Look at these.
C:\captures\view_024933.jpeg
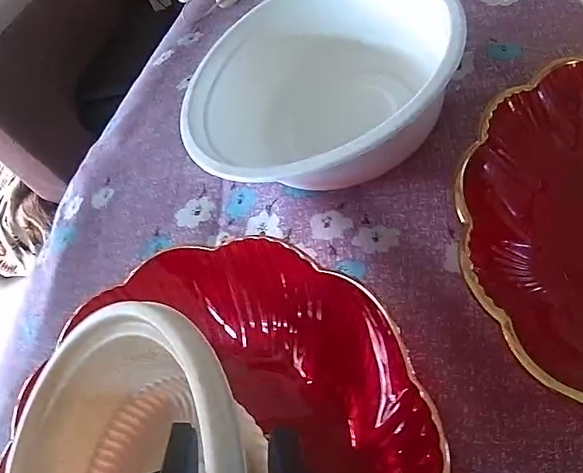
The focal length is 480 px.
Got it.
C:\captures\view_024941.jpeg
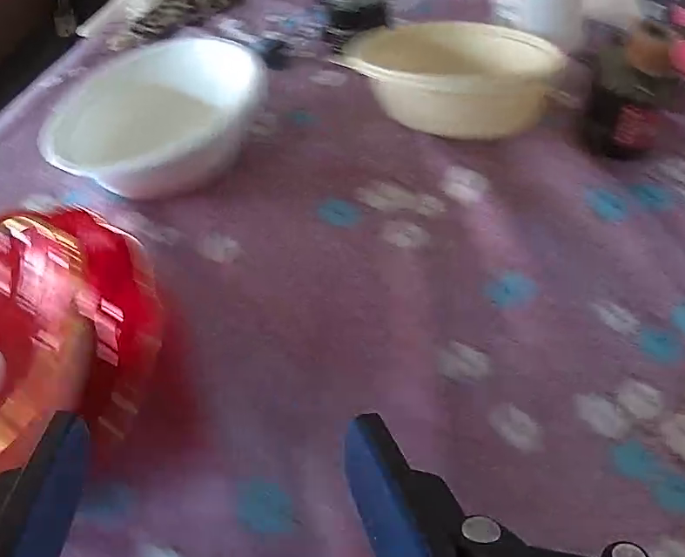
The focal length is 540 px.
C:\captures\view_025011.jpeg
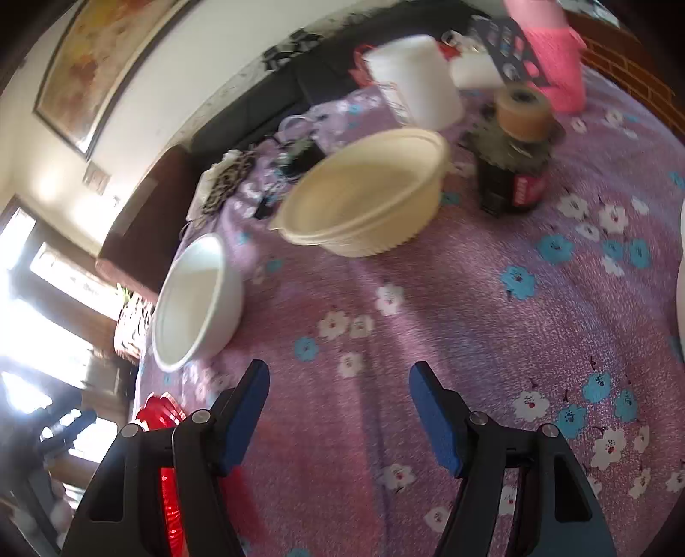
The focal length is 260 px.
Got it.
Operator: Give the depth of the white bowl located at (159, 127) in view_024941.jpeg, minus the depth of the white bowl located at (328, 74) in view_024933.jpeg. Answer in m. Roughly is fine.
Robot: 0.10m
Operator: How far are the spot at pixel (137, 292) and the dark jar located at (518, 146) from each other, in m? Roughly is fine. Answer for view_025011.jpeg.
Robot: roughly 1.60m
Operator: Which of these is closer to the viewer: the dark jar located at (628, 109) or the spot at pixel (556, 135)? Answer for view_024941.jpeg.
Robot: the dark jar located at (628, 109)
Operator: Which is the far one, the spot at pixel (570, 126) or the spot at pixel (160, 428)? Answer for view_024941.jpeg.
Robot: the spot at pixel (570, 126)
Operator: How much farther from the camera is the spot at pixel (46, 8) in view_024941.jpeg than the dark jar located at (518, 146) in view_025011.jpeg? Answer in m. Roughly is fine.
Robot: 1.31m
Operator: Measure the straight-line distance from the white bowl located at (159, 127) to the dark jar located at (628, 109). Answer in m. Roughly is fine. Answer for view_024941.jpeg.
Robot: roughly 0.33m
